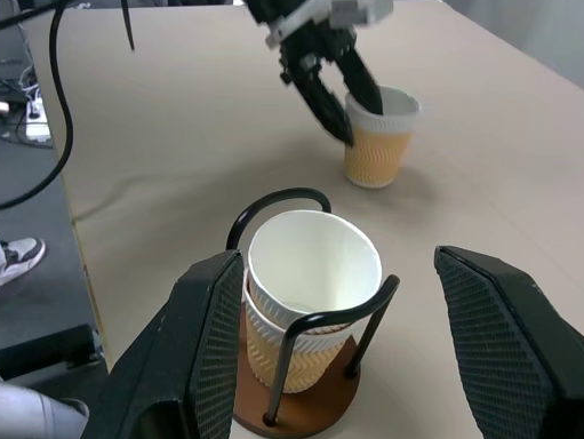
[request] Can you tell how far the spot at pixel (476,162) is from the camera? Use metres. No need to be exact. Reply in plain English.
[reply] Looking through the camera, the spot at pixel (476,162) is about 0.50 metres away.
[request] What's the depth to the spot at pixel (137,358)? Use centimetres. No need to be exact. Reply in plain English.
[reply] From the lens, the spot at pixel (137,358) is about 7 centimetres away.
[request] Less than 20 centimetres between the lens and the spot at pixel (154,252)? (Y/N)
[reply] N
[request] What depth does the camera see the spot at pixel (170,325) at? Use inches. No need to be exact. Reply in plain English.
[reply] Along the camera's viewing axis, the spot at pixel (170,325) is 3 inches out.
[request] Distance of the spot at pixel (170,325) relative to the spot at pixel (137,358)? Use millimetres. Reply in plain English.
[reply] The direct distance between the spot at pixel (137,358) and the spot at pixel (170,325) works out to 7 millimetres.
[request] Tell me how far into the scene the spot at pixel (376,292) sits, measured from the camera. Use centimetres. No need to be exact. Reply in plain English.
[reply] The distance between the lens and the spot at pixel (376,292) is 24 centimetres.
